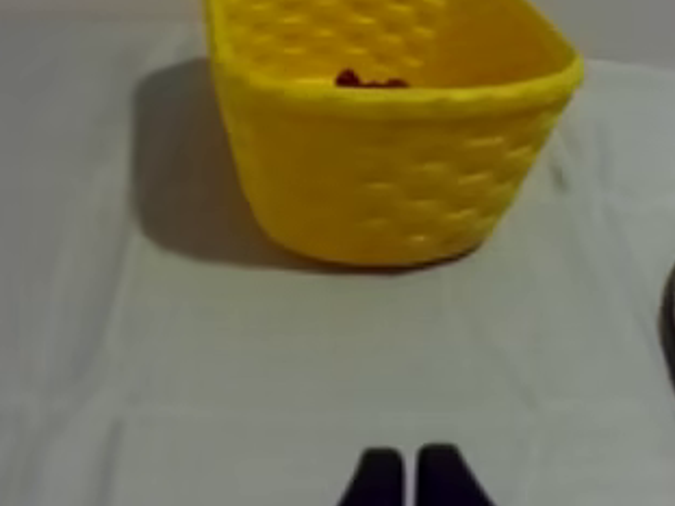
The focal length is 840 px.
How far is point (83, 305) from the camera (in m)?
0.40
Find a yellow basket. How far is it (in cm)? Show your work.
Position in the image: (380, 170)
Endpoints: (220, 98), (567, 98)
Span in the image = 567 - 220 = 347 px
True span: about 16.9 cm
Depth = focal length * true span / span in the image = 840 * 16.9 / 347 = 40.9 cm
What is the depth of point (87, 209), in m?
0.46
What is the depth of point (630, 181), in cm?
55.5
